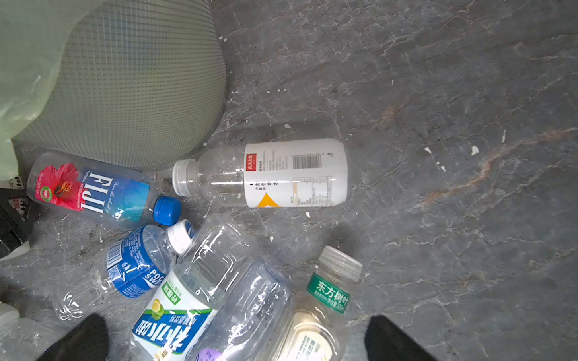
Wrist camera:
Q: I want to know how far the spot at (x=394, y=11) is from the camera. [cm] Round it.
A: Approximately 37 cm.
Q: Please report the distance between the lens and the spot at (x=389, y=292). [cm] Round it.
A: Approximately 32 cm.
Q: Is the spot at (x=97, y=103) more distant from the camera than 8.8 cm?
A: Yes.
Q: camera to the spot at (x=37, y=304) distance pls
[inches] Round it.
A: I'd say 12 in.
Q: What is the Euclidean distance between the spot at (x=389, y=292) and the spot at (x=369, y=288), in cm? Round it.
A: About 2 cm.
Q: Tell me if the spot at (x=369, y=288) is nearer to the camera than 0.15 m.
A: No.
